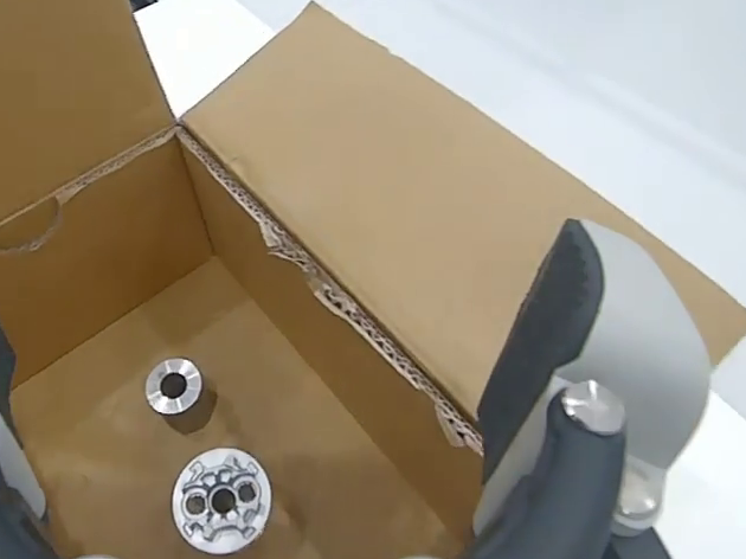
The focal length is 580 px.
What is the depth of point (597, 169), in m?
1.271
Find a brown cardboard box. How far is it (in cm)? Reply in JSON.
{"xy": [10, 132], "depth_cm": 31.5}
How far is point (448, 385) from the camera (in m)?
0.263
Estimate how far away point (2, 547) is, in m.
0.068
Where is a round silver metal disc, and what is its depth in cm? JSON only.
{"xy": [220, 501], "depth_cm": 33.7}
